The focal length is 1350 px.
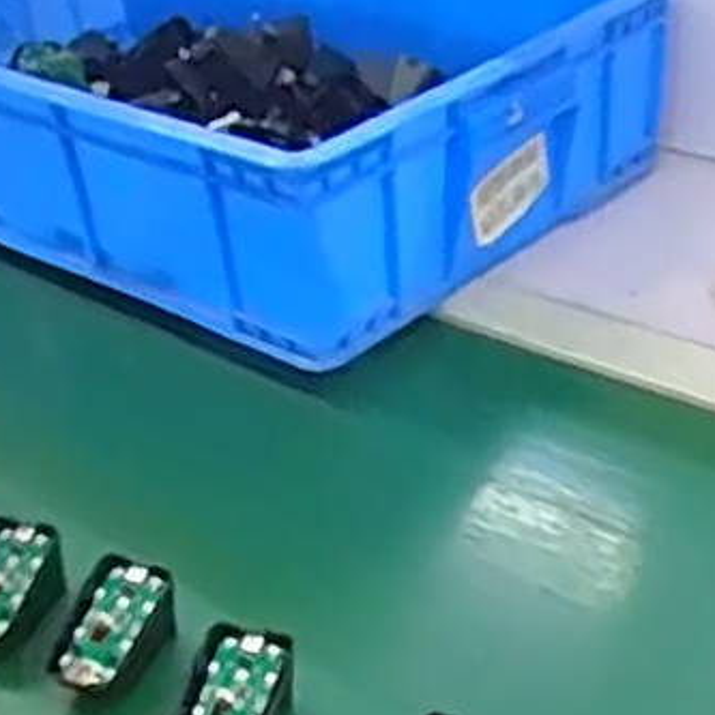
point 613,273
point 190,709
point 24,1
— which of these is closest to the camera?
point 190,709

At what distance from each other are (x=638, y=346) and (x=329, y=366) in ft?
0.620

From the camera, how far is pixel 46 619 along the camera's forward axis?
665 millimetres

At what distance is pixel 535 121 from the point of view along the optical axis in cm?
89.5

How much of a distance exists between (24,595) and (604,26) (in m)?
0.555

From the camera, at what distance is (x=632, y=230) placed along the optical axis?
99.0 cm

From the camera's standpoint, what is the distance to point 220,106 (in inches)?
44.08

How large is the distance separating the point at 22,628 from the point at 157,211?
1.072ft

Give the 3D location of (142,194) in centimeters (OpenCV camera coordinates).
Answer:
(-14.1, -10.7, 89.8)

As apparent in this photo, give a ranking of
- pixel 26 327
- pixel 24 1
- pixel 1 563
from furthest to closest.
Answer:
pixel 24 1
pixel 26 327
pixel 1 563

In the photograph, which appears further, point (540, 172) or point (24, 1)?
point (24, 1)

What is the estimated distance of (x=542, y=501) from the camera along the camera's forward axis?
2.372 feet

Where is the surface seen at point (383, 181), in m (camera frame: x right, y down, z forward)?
(0.015, -0.104, 0.813)

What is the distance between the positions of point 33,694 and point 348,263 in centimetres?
31.6

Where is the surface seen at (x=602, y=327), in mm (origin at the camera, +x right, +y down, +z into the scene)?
(153, -18, 852)

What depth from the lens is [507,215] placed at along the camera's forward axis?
928 mm

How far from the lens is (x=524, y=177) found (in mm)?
929

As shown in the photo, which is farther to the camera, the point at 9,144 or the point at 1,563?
the point at 9,144

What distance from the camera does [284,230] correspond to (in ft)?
2.629

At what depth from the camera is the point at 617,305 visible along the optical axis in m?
0.887

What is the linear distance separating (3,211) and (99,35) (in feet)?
1.262

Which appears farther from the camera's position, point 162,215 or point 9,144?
point 9,144

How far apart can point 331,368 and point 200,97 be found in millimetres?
374
